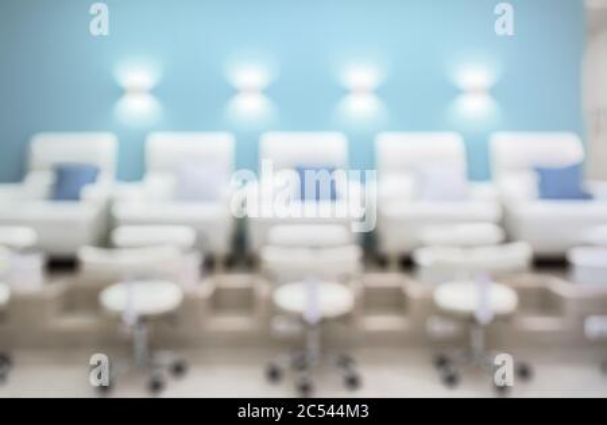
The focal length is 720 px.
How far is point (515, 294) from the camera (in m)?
4.755
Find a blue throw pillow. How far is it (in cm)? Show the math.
Pixel: (563, 184)
Edge pixels: (540, 180), (591, 196)
Span in pixels = sqrt((591 - 540)**2 + (196 - 180)**2) = 53 px
Real span ~ 35.0 cm
Distance from the camera = focal length * real span / span in pixels = 720 * 35.0 / 53 = 475.5 cm
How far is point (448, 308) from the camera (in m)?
4.671
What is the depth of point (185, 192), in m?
4.786
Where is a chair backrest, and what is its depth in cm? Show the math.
Pixel: (418, 151)
Edge pixels: (375, 154), (464, 149)
Span in pixels = sqrt((464 - 375)**2 + (154 - 149)**2) = 89 px
Real span ~ 61.6 cm
Distance from the camera = focal length * real span / span in pixels = 720 * 61.6 / 89 = 498.3 cm
